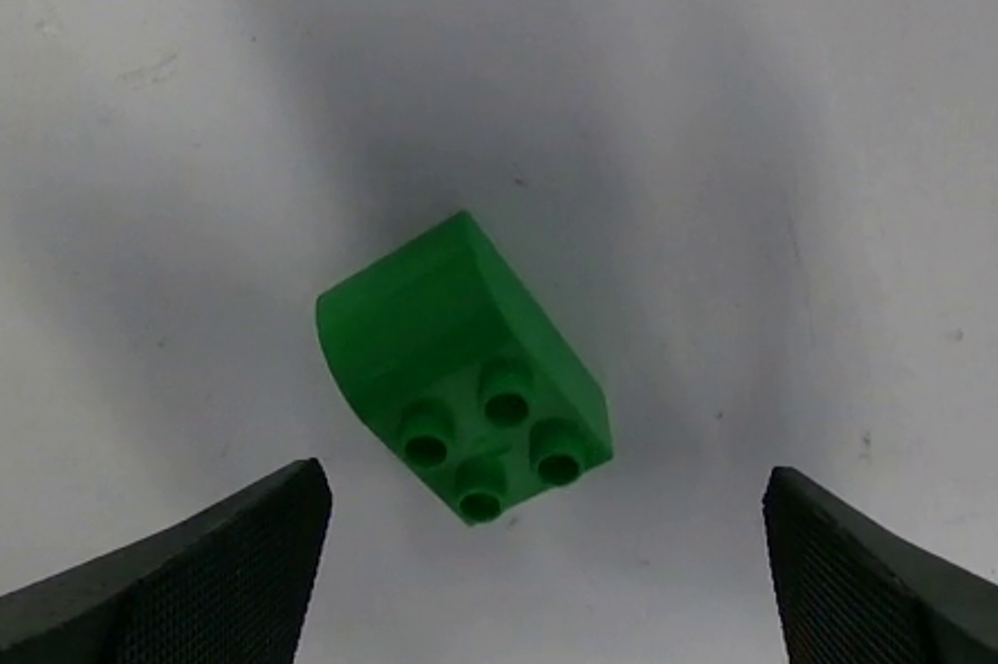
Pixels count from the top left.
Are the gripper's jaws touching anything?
No, they're open and empty.
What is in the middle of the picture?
It's a green toy building brick with four studs and a curved end.
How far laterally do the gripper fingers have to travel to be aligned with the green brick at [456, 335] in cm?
Left 1.3 cm
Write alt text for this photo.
A green toy brick lies on a scuffed pale surface in front of two dark, ridged gripper fingers.
